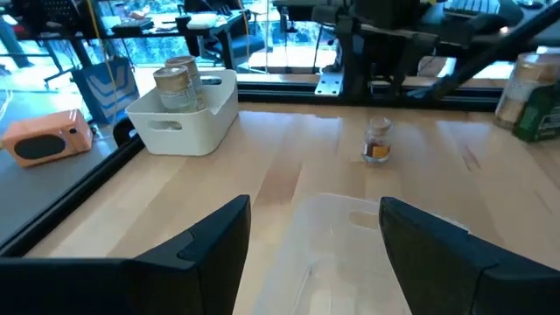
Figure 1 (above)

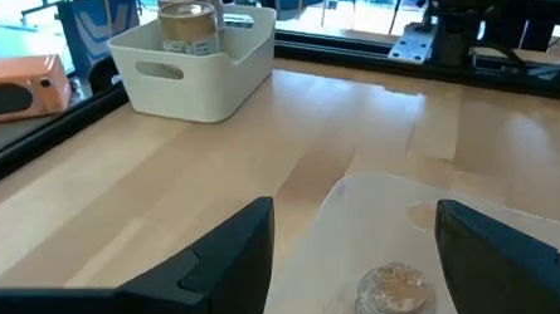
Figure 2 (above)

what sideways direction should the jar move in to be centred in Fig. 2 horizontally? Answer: left
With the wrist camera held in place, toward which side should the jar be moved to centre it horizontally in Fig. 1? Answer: left
